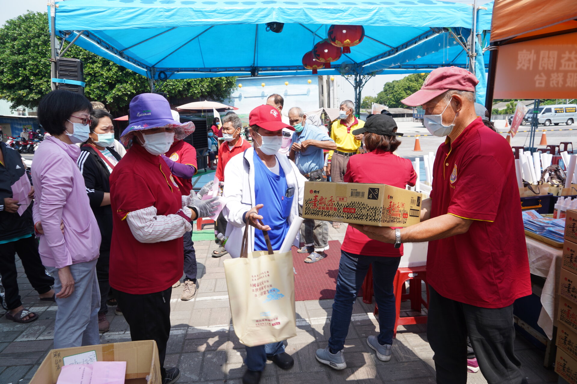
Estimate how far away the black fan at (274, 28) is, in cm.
616.8
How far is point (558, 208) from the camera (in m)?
3.408
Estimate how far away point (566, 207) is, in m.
3.336
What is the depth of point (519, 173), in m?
3.988
